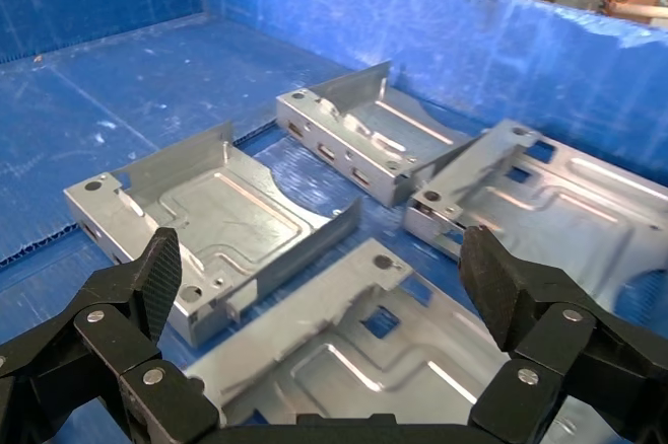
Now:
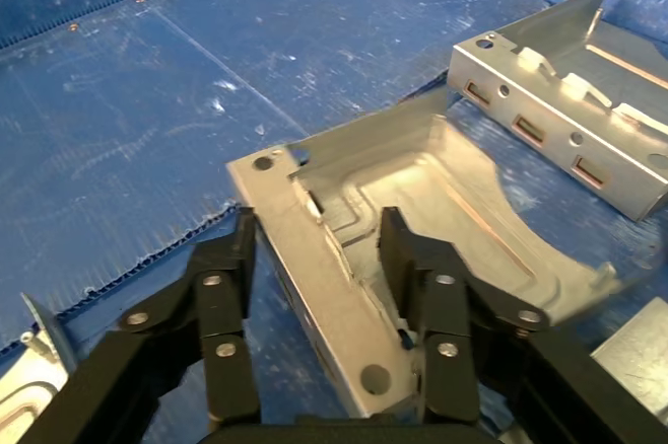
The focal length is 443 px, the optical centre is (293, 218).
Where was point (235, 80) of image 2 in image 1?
[115, 121]
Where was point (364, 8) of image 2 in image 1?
[225, 72]
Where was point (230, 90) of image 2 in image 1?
[111, 128]
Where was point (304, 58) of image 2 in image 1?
[173, 106]
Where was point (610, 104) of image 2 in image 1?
[369, 133]
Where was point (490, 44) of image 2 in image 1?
[302, 96]
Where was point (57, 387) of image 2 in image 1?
out of view
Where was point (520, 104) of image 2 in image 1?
[318, 135]
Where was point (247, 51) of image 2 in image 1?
[127, 99]
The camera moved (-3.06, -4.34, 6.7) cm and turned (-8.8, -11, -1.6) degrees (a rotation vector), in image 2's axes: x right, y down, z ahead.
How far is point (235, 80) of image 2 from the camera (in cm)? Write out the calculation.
In image 1: (115, 121)
Lens distortion: small
Without the rotation = (115, 121) rotated by (8.8, 11, 1.6) degrees = (206, 50)
Disparity in y = 50 - 80 = -30 px
Pixels from centre = 50 - 218 = -168 px
Depth = (focal length * move down - pixels from centre * move ahead) / disparity = (443 * (-4.34) - (-168) * 6.7) / (-30) = (-1922.62 - (-1125.6)) / (-30) = -797.02 / (-30) = 26.6 cm
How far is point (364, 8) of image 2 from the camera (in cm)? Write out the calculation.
In image 1: (225, 72)
Lens distortion: small
Without the rotation = (225, 72) rotated by (8.8, 11, 1.6) degrees = (314, -7)
Disparity in x = 314 - 364 = -50 px
Pixels from centre = 314 - 293 = 21 px
Depth = (focal length * move right - pixels from centre * move ahead) / disparity = (443 * (-3.06) - 21 * 6.7) / (-50) = (-1355.58 - 140.7) / (-50) = -1496.28 / (-50) = 29.9 cm
